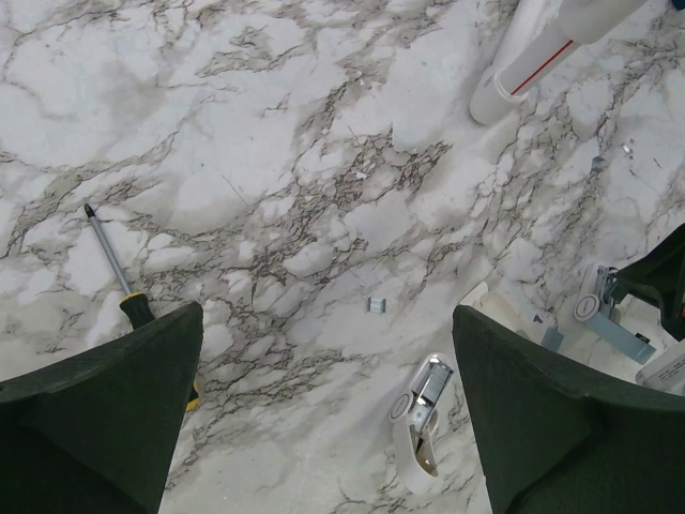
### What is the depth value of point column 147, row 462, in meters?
About 0.108 meters

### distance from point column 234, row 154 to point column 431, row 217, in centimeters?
About 16.9 centimeters

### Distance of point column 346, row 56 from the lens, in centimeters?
About 36.8 centimeters

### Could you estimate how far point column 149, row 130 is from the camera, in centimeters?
About 31.6 centimeters

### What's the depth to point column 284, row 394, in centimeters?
About 30.4 centimeters

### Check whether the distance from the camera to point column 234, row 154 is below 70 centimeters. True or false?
True

